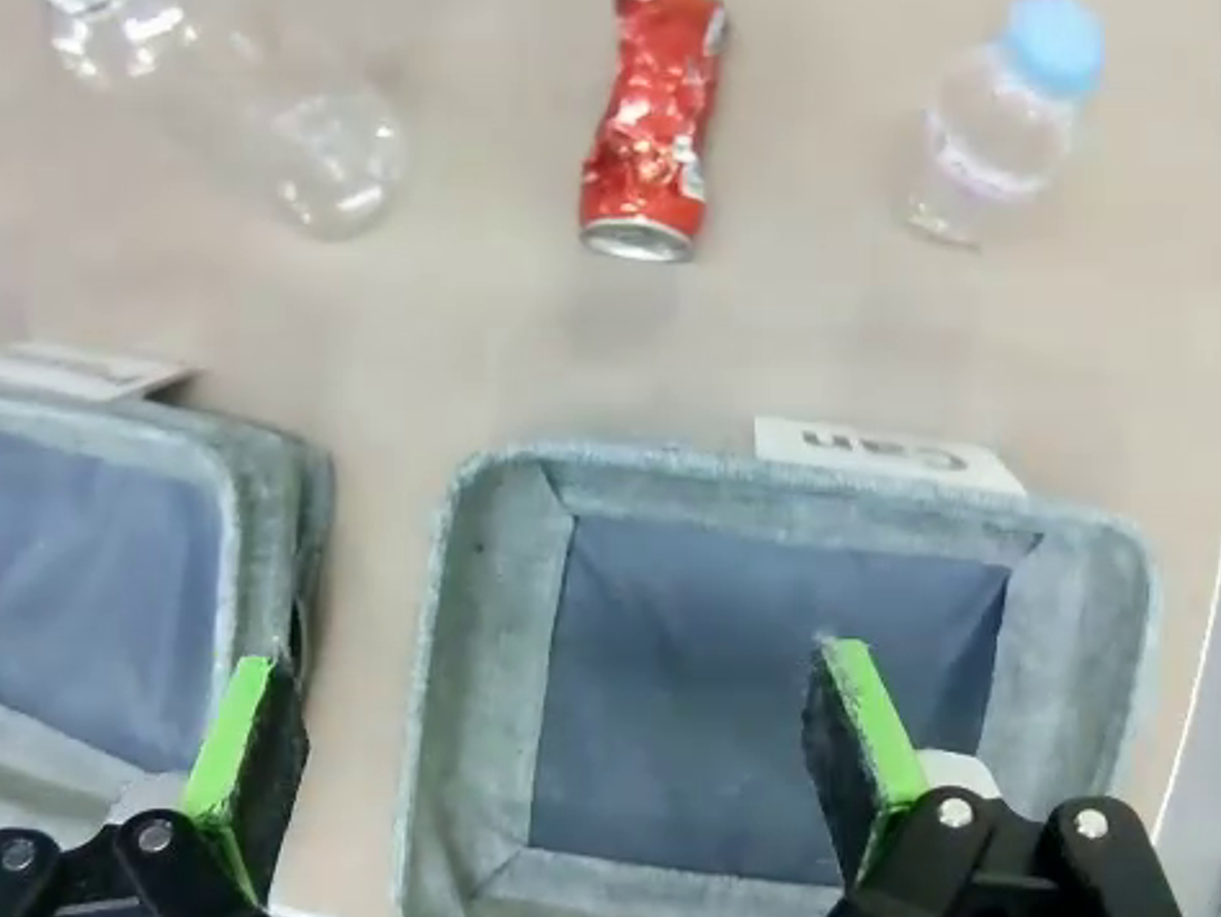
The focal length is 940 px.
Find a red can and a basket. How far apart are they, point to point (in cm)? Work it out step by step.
Red can: pixel (647, 119), depth ≈ 38.8 cm
Basket: pixel (477, 671), depth ≈ 40.9 cm
Offset across the image ≈ 25.3 cm
Depth offset = 40.9 − 38.8 = 2.1 cm
Total distance = √(offset across the image² + depth offset²) = √(25.3² + 2.1²) = 25.4 cm
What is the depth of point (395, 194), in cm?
44.4
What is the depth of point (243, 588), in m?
0.360
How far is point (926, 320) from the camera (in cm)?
40.2
